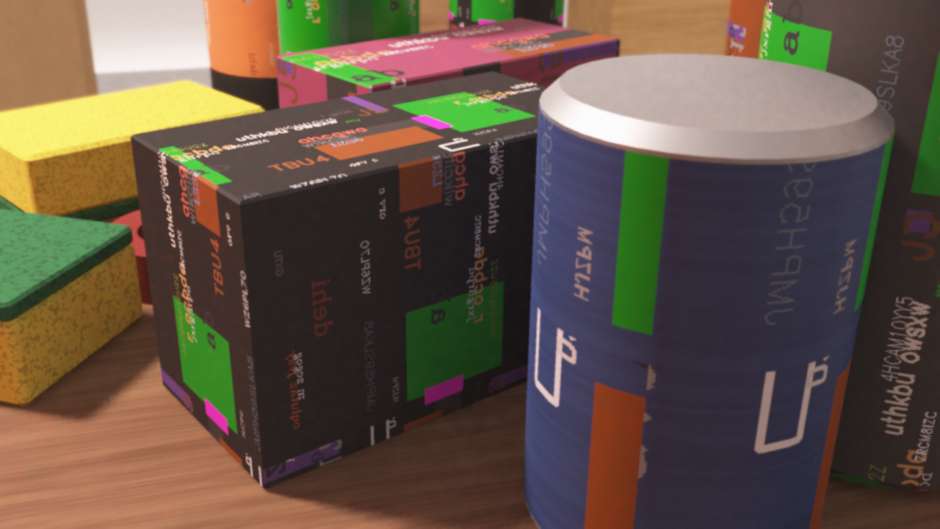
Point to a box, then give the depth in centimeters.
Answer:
[342, 264], 25.4 centimeters

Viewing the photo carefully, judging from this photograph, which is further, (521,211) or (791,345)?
(521,211)

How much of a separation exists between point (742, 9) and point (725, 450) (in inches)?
10.79

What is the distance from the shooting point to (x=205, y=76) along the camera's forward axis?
4.58 meters

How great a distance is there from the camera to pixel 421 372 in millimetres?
284

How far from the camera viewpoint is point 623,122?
192 millimetres

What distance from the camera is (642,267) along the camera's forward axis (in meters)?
0.20

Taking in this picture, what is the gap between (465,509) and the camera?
257 millimetres

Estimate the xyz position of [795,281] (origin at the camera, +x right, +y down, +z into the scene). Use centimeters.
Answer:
(6.3, 0.3, 19.4)

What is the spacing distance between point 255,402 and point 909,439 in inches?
6.52

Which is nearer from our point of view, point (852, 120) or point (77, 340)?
point (852, 120)

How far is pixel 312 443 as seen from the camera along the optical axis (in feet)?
0.88

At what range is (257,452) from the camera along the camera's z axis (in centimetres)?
26.0

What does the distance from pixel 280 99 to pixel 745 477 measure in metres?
0.25

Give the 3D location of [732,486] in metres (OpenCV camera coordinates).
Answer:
(0.055, 0.047, 0.212)

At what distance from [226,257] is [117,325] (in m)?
0.11

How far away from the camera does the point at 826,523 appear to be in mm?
254
